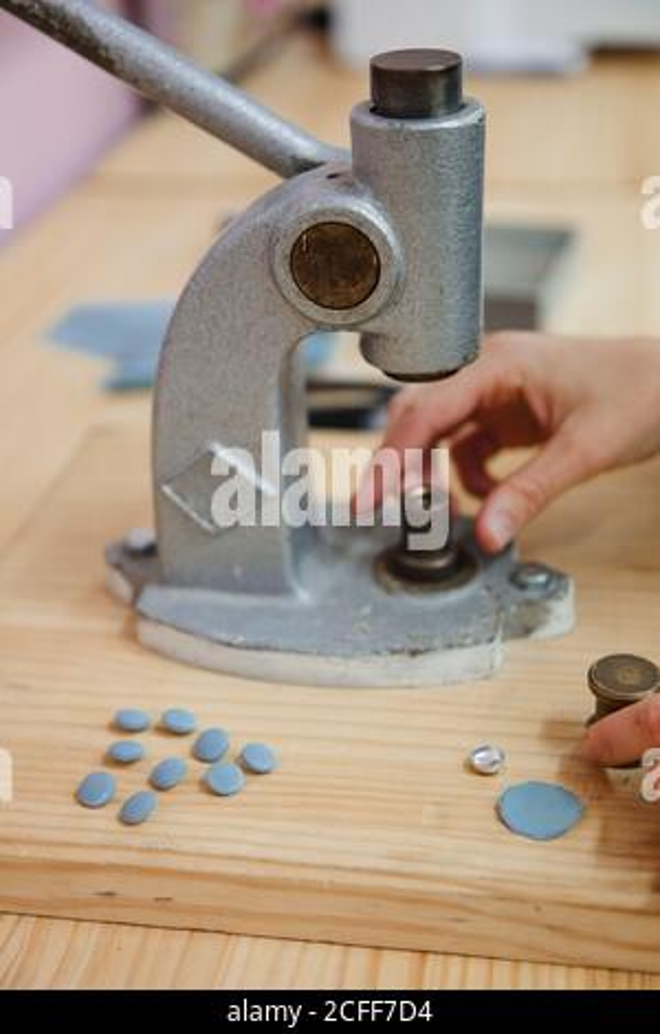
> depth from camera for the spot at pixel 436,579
76.6 centimeters.
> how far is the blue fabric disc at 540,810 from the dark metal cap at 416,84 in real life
21.9 centimeters.
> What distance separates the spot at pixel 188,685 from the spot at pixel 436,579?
9.2 centimeters.
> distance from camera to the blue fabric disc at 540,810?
67.8 centimeters.
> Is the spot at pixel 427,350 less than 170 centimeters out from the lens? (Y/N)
Y.
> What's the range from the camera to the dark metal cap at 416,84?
66.5 centimeters.
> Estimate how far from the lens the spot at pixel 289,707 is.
73.1 centimeters.
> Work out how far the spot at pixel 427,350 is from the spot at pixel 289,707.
12.5 centimeters.
